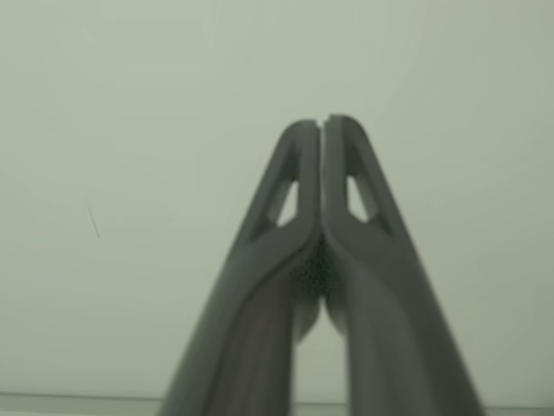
the point at 551,287 depth from viewpoint: 95.4 centimeters
d(the point at 452,15, the point at 551,287): 44.5 centimeters
range the point at 141,233 to the point at 202,224: 8.5 centimeters
the point at 16,3 camera depth: 73.4 centimeters
the point at 462,199 farther than the point at 452,15 by: 14.9 centimeters
range the point at 16,3 to the point at 0,200: 28.3 centimeters
distance camera to the point at 0,200: 90.0 centimeters
the point at 141,233 observed depth: 91.8 centimeters
